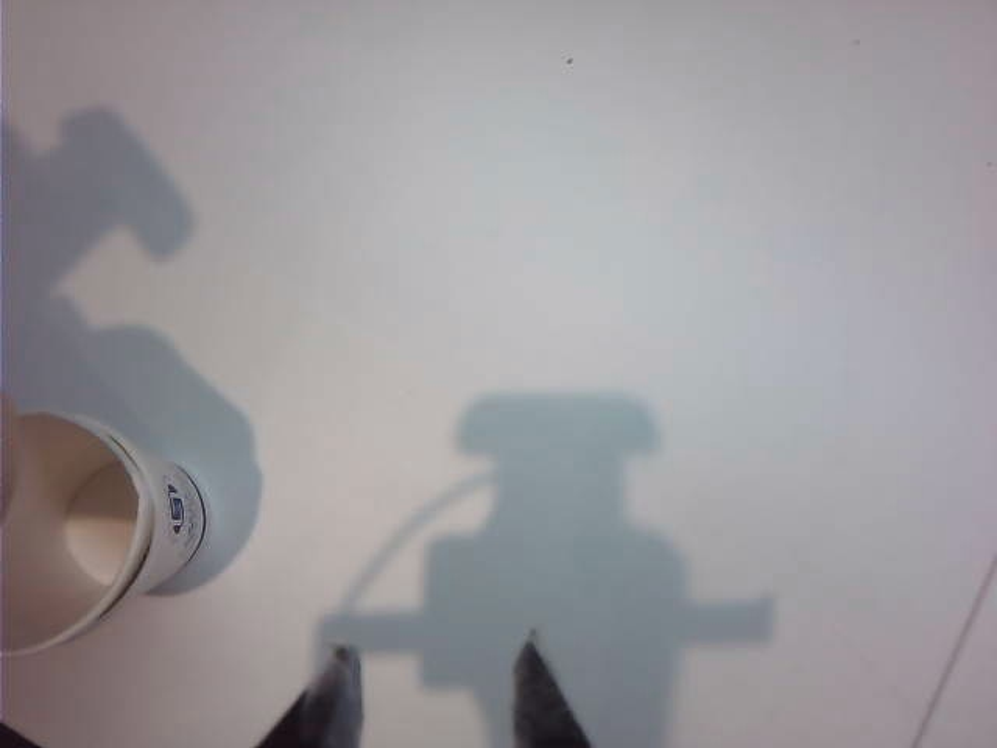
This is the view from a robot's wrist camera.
lateral correction for the white cup (cm; use signs: + is right)	-16.6
fingers to the white cup forward along the gripper's axis (cm)	15.9
